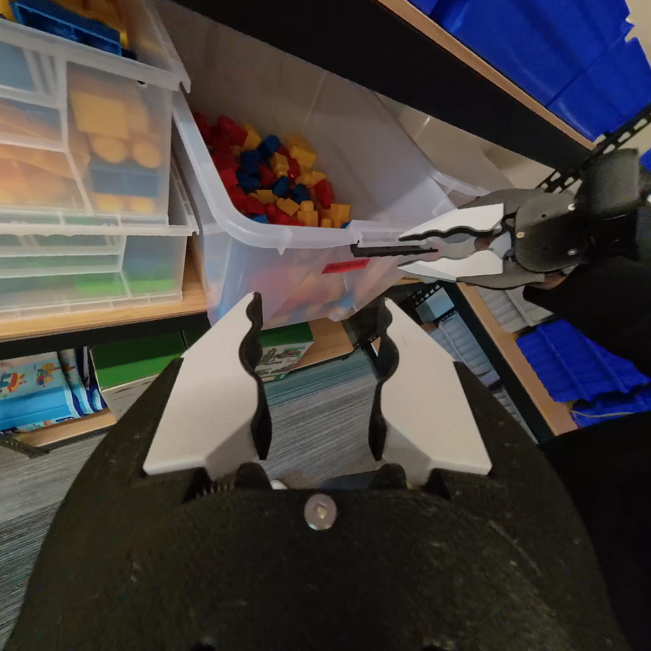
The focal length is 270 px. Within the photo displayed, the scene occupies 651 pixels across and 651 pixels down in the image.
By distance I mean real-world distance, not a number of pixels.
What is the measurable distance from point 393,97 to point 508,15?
14.0 cm

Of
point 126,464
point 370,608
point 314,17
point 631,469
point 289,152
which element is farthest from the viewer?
point 289,152

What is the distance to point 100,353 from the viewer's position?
2.067ft

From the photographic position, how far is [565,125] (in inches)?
19.17

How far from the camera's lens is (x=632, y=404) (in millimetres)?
817

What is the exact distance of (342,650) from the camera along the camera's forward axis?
0.04m

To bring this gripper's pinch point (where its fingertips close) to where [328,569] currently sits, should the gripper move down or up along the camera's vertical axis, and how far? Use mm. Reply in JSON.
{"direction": "down", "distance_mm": 53}

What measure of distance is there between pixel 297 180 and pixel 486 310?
2.819ft

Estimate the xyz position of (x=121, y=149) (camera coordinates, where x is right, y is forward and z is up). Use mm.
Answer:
(-206, 277, 179)

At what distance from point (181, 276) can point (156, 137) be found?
0.23 m

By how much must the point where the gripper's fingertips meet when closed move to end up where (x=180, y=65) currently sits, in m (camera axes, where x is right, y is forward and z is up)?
(-0.130, 0.092, 0.218)

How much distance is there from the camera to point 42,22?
222mm

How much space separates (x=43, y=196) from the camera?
28.0 cm

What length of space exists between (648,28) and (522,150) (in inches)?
52.74

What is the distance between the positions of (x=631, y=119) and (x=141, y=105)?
0.88 meters

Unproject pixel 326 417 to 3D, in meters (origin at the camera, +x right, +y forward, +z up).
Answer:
(0.004, 1.278, -0.429)

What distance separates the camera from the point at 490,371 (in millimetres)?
1080

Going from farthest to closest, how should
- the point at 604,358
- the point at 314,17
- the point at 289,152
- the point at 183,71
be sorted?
the point at 604,358 → the point at 289,152 → the point at 183,71 → the point at 314,17

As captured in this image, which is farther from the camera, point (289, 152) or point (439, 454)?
point (289, 152)

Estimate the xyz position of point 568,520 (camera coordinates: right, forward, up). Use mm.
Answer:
(47, 53, -38)

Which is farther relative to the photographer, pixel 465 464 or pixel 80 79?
pixel 80 79

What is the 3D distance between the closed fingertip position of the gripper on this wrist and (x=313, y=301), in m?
0.34

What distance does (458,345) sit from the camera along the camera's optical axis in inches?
45.91

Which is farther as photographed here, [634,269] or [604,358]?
[604,358]

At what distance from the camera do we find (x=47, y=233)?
29.6 cm

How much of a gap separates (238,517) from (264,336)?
81.7 centimetres

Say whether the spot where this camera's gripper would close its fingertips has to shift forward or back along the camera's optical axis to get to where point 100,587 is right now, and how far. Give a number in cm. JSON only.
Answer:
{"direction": "back", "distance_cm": 11.1}
